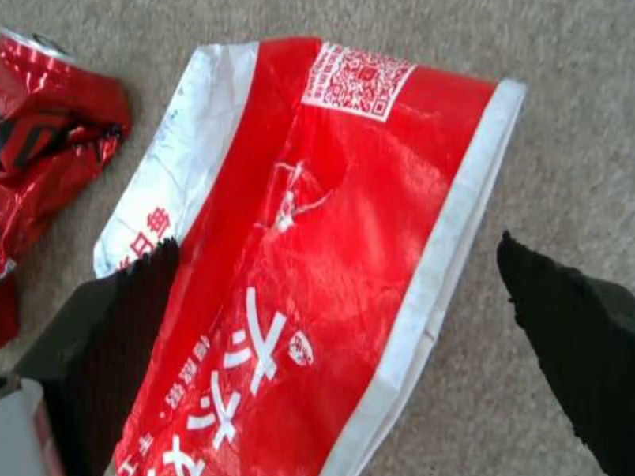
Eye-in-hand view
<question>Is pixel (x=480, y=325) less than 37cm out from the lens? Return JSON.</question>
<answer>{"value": true}</answer>
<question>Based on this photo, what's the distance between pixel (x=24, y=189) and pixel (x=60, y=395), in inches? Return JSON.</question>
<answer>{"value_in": 6.0}</answer>
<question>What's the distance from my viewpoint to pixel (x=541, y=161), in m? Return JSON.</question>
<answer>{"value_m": 0.162}</answer>
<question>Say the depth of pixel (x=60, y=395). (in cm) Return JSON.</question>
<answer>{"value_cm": 6.8}</answer>
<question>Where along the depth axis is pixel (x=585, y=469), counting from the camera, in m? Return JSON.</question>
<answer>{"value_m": 0.144}</answer>
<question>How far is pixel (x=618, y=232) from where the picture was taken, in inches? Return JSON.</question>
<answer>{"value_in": 6.0}</answer>
